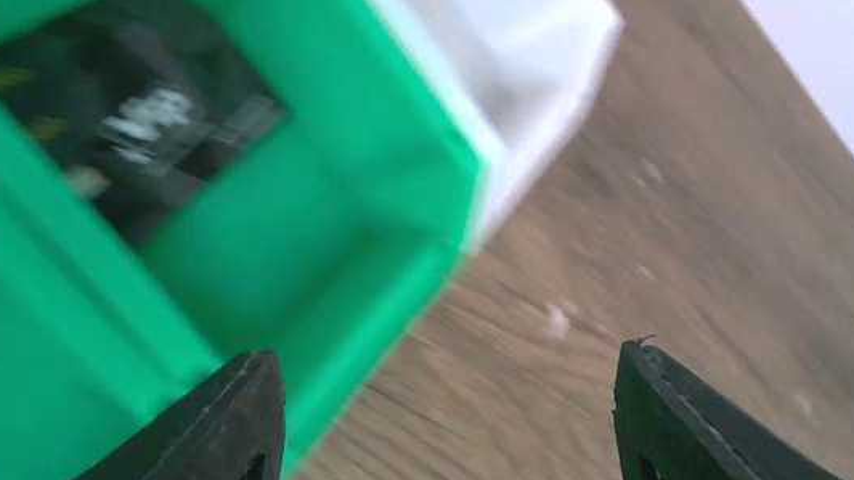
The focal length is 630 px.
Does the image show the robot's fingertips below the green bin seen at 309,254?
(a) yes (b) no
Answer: a
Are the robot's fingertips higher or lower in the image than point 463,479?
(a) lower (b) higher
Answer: b
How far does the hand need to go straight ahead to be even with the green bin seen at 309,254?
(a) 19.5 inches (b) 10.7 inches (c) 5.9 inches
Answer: c
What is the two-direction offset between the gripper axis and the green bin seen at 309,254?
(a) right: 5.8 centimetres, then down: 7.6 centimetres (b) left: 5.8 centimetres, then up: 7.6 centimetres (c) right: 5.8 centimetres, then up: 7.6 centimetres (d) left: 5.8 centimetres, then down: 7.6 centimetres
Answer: d
